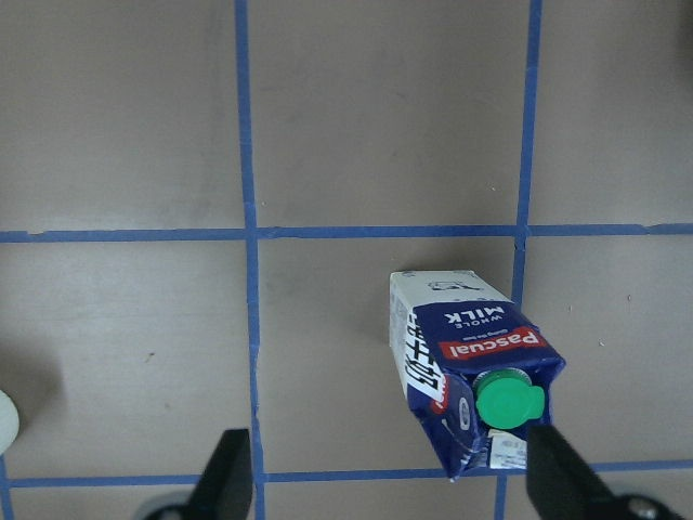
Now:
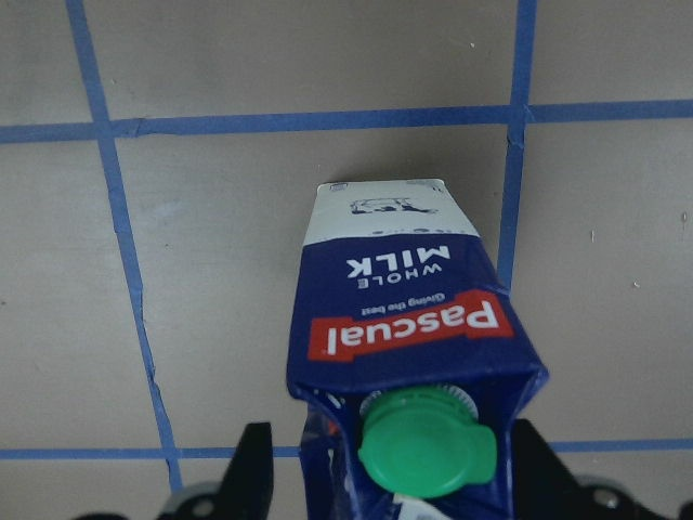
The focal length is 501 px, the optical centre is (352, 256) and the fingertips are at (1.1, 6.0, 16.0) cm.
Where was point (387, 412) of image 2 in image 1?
[490, 382]
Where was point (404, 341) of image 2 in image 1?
[492, 350]
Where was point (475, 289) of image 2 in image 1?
[523, 326]
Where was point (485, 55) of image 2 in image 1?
[501, 195]
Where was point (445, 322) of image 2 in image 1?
[511, 341]
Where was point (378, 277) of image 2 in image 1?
[466, 323]
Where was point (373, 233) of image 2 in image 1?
[454, 300]
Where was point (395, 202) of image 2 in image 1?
[455, 283]
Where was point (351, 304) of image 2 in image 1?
[456, 335]
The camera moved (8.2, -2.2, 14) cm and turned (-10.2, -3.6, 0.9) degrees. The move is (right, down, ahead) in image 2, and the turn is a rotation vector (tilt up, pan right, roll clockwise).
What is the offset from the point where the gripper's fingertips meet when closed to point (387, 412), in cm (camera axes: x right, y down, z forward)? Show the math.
Match in image 1: (490, 382)
Lens distortion: small
Corrected for the turn = (490, 382) rotated by (10.2, 3.6, -0.9) degrees = (521, 289)
Disparity in x = 521 - 387 = 134 px
Pixels from centre = 521 - 352 = 169 px
Depth = (focal length · move right - pixels from centre · move ahead) / disparity = (501 · 8.2 - 169 · 14) / 134 = (4108.2 - 2366) / 134 = 1742.2 / 134 = 13.0 cm
Right of the camera = (x - centre x) · depth / focal length = (387 - 352) · 13.0 / 501 = 0.9 cm
Down from the camera = (y - centre y) · depth / focal length = (412 - 256) · 13.0 / 501 = 4.0 cm
Offset = (right, down, depth) - fingertips = (0.9, 4.0, 13.0) - (1.1, 6.0, 16.0) = (-0.2, -2.0, -3.0) cm
Between the fingers? no
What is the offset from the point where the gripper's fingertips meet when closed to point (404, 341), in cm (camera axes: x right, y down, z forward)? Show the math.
Match in image 1: (492, 350)
Lens distortion: small
Corrected for the turn = (492, 350) rotated by (10.2, 3.6, -0.9) degrees = (525, 258)
Disparity in x = 525 - 404 = 121 px
Pixels from centre = 525 - 352 = 173 px
Depth = (focal length · move right - pixels from centre · move ahead) / disparity = (501 · 8.2 - 173 · 14) / 121 = (4108.2 - 2422) / 121 = 1686.2 / 121 = 13.9 cm
Right of the camera = (x - centre x) · depth / focal length = (404 - 352) · 13.9 / 501 = 1.4 cm
Down from the camera = (y - centre y) · depth / focal length = (341 - 256) · 13.9 / 501 = 2.4 cm
Offset = (right, down, depth) - fingertips = (1.4, 2.4, 13.9) - (1.1, 6.0, 16.0) = (0.3, -3.6, -2.1) cm
Between the fingers? no
